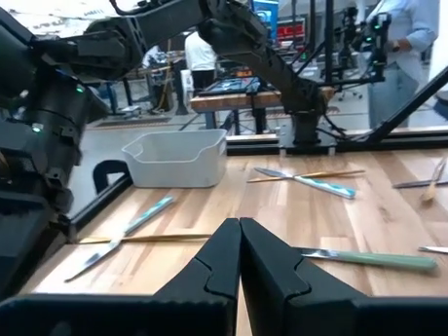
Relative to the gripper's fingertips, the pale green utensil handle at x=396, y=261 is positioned 188 millimetres right, 146 millimetres down and 193 millimetres forward.
